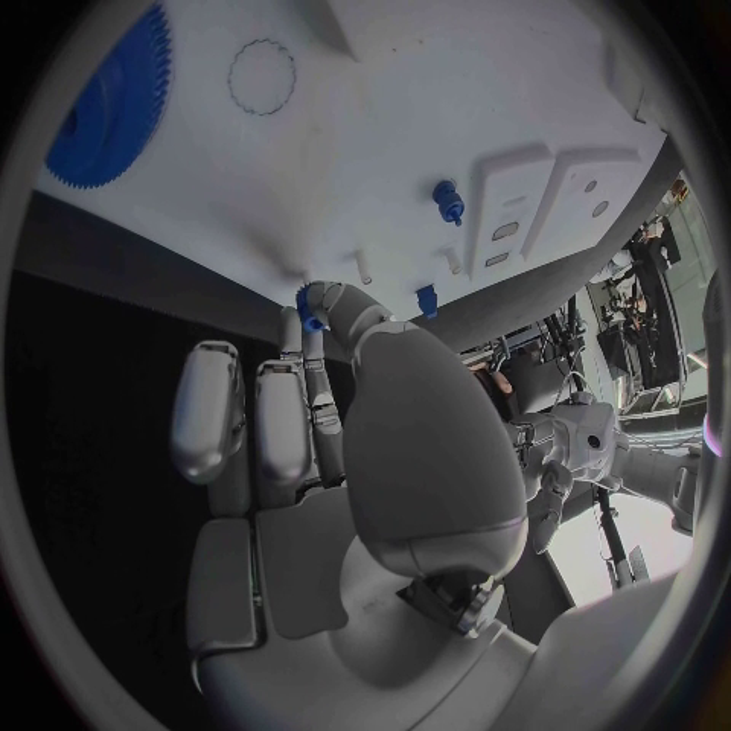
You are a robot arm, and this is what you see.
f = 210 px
| the surface at (303, 192) depth | 0.081m |
| range to the surface at (232, 268) | 0.106m |
| the surface at (238, 235) range from camera | 0.088m |
| the surface at (424, 220) range from camera | 0.114m |
| the surface at (369, 259) depth (from camera) | 0.139m |
| the surface at (204, 271) camera depth | 0.105m |
